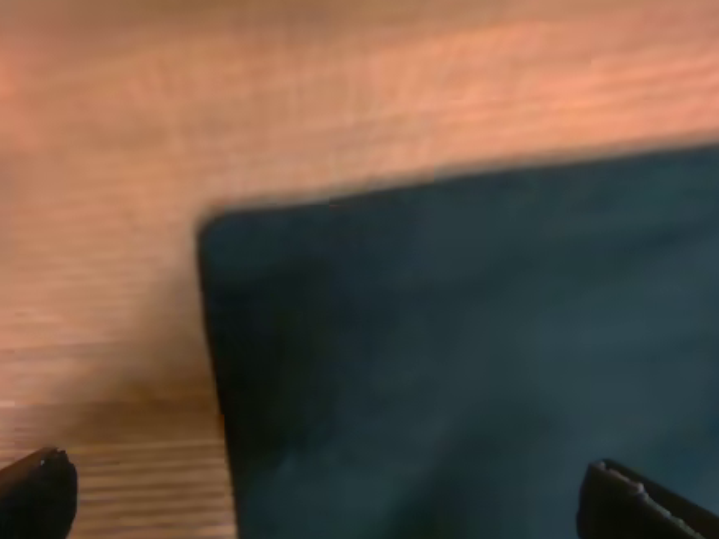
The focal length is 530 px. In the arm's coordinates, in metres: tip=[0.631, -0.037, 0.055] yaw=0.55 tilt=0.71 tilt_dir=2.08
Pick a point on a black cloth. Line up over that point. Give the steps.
Black cloth: at (487, 330)
Where the gripper would land: (319, 460)
Offset right in the image: about 0.050 m
Offset up in the image: about 0.037 m
Image right, in the arm's axes = (cos(yaw), sin(yaw)) = (cos(0.55), sin(0.55)) = (0.853, 0.523)
Image up, in the arm's axes = (-sin(yaw), cos(yaw)) = (-0.523, 0.853)
Move = offset right * image right + offset up * image up = 0.050 * (0.853, 0.523) + 0.037 * (-0.523, 0.853) = (0.023, 0.058) m
New position = tip + move = (0.631, -0.037) + (0.023, 0.058) = (0.654, 0.021) m
Distance to move = sqrt(0.023^2 + 0.058^2) = 0.062 m
Lined up before moving (within 0.02 m)? 0.062 >= 0.02, so no
